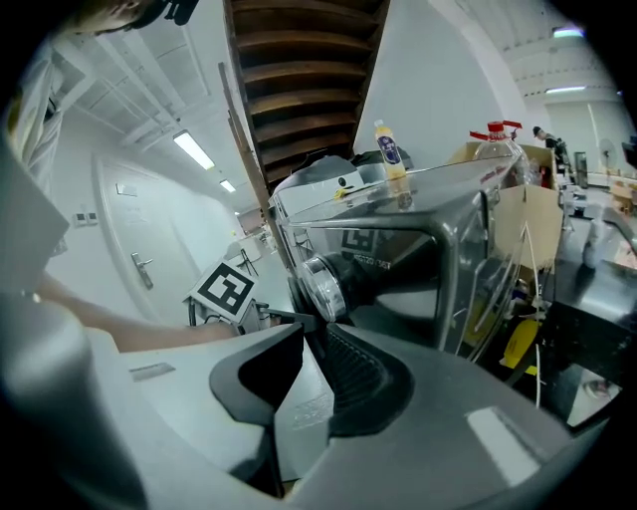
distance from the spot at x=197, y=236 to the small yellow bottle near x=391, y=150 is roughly 273.2 centimetres
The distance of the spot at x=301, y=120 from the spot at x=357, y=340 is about 171.2 centimetres.
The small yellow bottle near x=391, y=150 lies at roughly 41.7 centimetres from the camera.
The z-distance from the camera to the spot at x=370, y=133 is 128.2 centimetres.
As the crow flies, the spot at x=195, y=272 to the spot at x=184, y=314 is 69.6 centimetres.
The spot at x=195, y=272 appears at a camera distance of 167.8 centimetres.
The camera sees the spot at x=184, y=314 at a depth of 115.5 centimetres.
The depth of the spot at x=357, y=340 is 7.8 centimetres.
